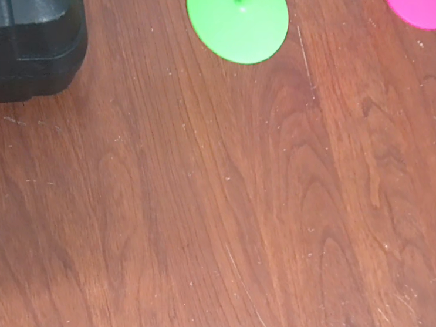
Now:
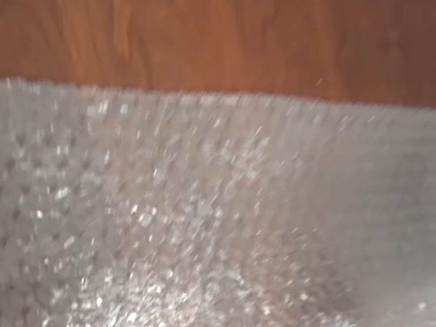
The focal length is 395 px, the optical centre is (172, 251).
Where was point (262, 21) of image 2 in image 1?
out of view
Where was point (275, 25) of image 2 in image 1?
out of view
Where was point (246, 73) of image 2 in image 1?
out of view
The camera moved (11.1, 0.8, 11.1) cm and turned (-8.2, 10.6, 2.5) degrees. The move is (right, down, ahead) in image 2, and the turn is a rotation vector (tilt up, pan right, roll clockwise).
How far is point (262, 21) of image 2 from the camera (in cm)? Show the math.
Same point in image 1: out of view, so can't triangulate
Estimated depth: about 21.0 cm
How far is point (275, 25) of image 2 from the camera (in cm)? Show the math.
Same point in image 1: out of view, so can't triangulate
Estimated depth: about 21.3 cm
